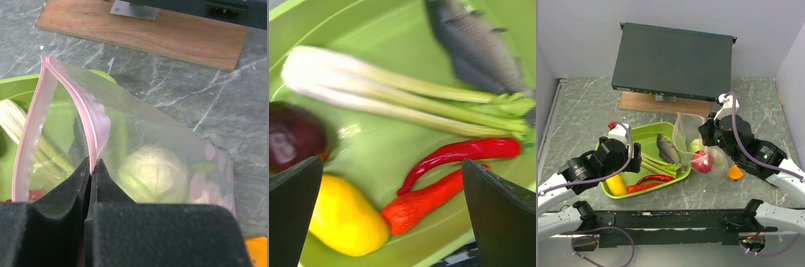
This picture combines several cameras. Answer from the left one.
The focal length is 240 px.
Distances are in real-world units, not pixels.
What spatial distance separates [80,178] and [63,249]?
0.052 meters

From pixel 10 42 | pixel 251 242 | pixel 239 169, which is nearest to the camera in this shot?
pixel 251 242

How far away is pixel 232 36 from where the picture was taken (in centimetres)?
45.7

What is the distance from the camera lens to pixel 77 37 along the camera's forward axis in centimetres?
52.3

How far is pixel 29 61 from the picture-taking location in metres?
0.528

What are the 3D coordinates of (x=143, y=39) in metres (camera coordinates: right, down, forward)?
(0.018, -0.188, 0.486)

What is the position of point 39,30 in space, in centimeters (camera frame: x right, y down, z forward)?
(-22.3, -24.5, 54.8)

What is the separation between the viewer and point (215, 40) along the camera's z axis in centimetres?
46.1

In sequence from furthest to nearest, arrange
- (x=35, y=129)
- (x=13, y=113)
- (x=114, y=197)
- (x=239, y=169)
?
(x=13, y=113) → (x=239, y=169) → (x=35, y=129) → (x=114, y=197)

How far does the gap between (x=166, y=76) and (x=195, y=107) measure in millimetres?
81

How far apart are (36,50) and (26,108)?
0.148 metres

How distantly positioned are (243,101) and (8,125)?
1.401 ft

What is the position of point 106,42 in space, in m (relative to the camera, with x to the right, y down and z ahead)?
(-0.058, -0.192, 0.507)

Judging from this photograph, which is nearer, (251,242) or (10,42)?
(251,242)

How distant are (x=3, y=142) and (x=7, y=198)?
0.118m

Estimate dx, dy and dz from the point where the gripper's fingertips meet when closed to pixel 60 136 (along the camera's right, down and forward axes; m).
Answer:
(-0.041, -0.015, 0.064)

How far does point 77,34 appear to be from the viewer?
51.9 cm

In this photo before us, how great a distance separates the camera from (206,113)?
17.22 inches

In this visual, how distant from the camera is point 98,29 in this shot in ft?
1.670

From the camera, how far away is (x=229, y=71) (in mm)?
452

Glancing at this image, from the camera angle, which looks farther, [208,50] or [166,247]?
[208,50]

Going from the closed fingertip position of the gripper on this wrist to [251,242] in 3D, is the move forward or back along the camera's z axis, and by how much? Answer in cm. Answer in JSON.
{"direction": "forward", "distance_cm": 21.1}

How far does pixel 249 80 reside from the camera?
17.43 inches

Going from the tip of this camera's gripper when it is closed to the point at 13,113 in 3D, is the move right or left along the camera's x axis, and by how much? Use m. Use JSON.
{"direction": "left", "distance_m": 0.210}

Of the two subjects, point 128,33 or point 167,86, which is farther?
point 128,33

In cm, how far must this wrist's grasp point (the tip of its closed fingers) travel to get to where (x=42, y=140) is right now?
8.1

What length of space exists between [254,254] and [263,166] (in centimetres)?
13.1
